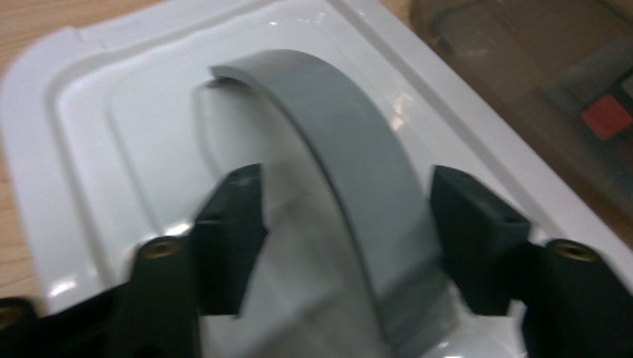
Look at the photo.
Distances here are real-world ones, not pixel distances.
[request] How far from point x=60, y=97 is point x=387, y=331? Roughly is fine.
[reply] 16 cm
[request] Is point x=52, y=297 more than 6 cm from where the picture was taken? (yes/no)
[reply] Yes
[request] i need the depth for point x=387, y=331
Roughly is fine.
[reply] 8 cm
